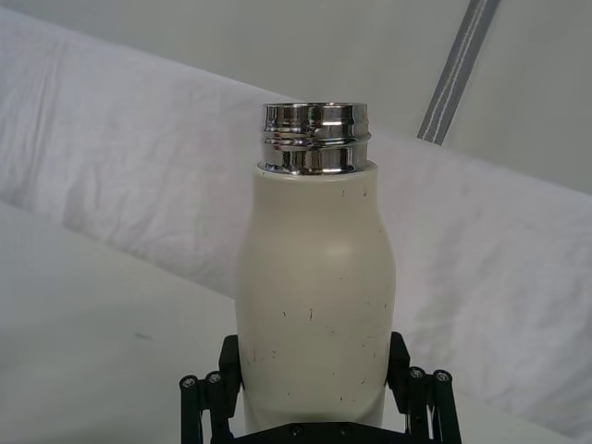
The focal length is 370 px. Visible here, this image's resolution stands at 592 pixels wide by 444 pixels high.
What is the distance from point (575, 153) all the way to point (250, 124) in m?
0.611

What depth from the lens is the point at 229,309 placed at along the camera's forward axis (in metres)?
0.515

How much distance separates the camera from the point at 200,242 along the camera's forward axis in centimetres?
60.9

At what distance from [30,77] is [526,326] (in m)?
0.904

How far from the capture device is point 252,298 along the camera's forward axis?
0.130m

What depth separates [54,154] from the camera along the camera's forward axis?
645mm

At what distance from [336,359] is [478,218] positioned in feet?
1.507

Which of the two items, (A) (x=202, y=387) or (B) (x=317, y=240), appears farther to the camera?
(A) (x=202, y=387)

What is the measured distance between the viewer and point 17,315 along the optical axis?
1.187 feet

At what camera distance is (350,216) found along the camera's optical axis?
11.9 cm

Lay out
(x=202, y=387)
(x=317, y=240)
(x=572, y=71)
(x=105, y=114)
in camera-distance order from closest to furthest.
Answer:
(x=317, y=240) < (x=202, y=387) < (x=105, y=114) < (x=572, y=71)

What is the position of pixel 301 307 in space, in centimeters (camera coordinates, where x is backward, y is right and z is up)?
(-12.2, 0.1, -2.7)

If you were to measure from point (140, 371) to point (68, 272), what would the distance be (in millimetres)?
212

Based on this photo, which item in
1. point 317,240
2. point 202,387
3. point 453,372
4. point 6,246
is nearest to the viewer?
point 317,240

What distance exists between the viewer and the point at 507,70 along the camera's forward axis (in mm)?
692

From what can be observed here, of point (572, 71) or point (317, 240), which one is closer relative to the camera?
point (317, 240)

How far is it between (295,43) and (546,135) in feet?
1.747

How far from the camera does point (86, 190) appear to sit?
0.641 m

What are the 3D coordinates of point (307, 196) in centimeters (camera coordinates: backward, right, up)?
(-11.5, 0.3, 1.0)

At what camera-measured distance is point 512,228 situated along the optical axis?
50.8 centimetres

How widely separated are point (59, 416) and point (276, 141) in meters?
0.286

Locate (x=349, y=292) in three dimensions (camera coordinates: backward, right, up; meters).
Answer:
(-0.122, 0.017, -0.022)

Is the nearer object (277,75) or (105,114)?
(105,114)
